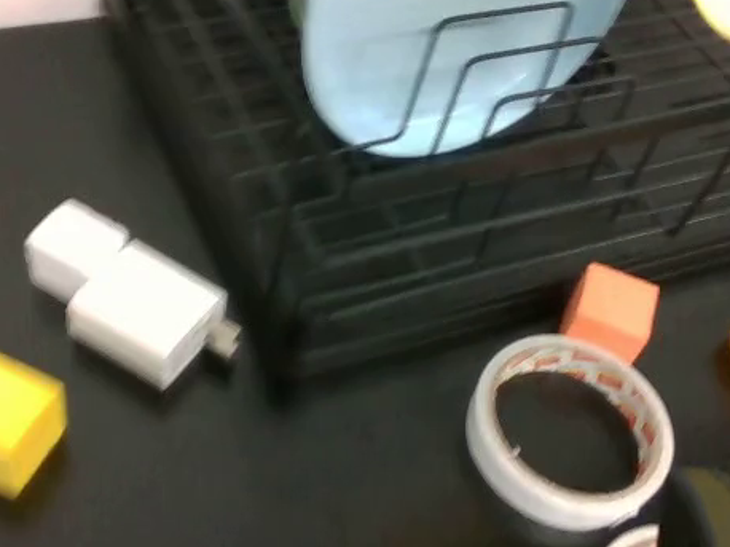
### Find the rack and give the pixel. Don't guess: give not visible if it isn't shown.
<257, 219>

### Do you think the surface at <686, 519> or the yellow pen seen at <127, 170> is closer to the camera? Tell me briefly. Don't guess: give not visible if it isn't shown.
not visible

